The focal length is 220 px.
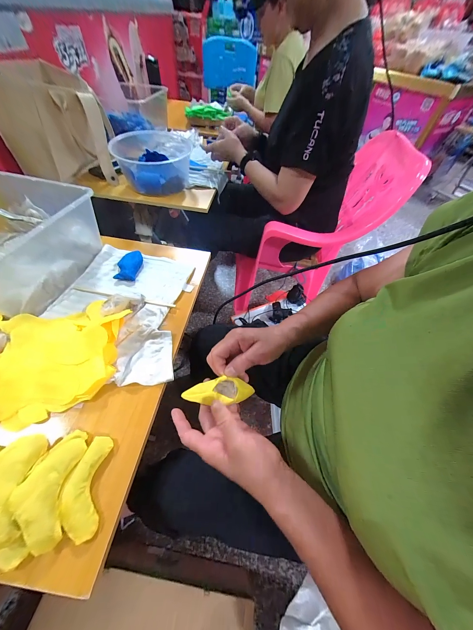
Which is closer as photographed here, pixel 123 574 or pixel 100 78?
pixel 123 574

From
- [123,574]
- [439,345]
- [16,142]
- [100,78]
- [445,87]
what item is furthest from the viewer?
[445,87]

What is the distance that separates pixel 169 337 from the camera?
418mm

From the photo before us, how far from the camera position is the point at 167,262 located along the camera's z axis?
54.7 cm

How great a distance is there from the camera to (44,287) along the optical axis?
0.42 m

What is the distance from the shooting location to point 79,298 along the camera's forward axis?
462 mm

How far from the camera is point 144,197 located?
0.64 m

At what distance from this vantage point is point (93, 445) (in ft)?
0.98

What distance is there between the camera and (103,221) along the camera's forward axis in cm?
77.6

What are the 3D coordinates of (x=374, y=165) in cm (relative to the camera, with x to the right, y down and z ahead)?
(50.4, -54.8, 79.2)

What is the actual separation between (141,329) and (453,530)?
437 mm

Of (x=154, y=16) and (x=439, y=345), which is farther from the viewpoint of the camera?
(x=154, y=16)

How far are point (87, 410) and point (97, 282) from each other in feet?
0.93

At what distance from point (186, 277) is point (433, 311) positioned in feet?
1.46

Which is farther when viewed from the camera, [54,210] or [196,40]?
[196,40]

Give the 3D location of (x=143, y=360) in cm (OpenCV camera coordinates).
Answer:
(-16.8, 8.1, 39.1)

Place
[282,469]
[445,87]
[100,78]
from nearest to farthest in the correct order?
1. [282,469]
2. [100,78]
3. [445,87]

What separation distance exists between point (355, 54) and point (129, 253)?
0.65m

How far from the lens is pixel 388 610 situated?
18.0 centimetres

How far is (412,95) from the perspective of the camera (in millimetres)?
1588

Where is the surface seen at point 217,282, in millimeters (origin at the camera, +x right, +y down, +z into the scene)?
(-105, -184, 1218)

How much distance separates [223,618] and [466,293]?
2.262ft

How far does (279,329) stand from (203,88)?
2742 mm
